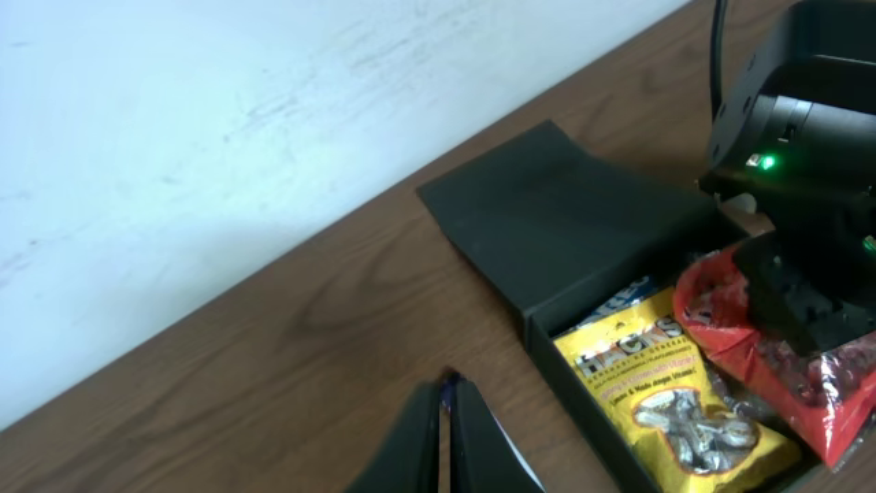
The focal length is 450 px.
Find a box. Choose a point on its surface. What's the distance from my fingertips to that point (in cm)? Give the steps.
Where the fingertips would meet: pixel (437, 404), depth ≈ 9.5 cm
Box: pixel (564, 225), depth ≈ 43.0 cm
Ahead = object depth − fingertip depth = 43.0 − 9.5 = 33.5 cm
Right of the fingertips ≈ 11.9 cm
Down from the fingertips ≈ -5.5 cm
Distance = √(ahead² + right² + down²) = √(33.5² + 11.9² + (-5.5)²) = 36.0 cm
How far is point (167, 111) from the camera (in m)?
0.401
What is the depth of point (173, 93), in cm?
39.4
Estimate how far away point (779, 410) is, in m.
0.303
